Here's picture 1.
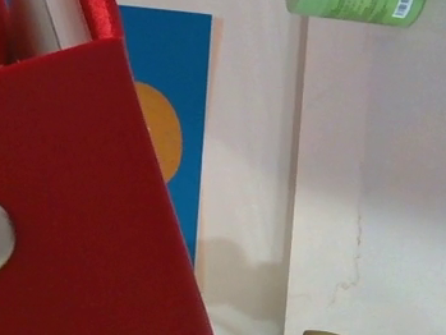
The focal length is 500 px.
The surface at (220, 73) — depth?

28.8 inches

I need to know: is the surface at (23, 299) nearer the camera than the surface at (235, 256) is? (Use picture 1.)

yes

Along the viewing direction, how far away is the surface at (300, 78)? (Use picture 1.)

29.1 inches

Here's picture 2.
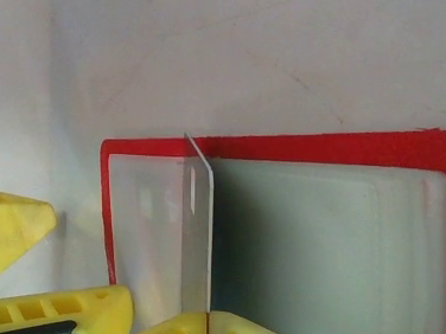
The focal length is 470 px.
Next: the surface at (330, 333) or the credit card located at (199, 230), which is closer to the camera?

the surface at (330, 333)

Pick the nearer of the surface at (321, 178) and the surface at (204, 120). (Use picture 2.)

the surface at (321, 178)

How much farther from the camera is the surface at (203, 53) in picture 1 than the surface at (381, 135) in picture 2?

24.9 inches

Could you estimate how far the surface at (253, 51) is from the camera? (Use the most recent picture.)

4.9 inches

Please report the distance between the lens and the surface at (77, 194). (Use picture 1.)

2.5 inches

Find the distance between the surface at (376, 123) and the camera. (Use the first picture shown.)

19.5 inches

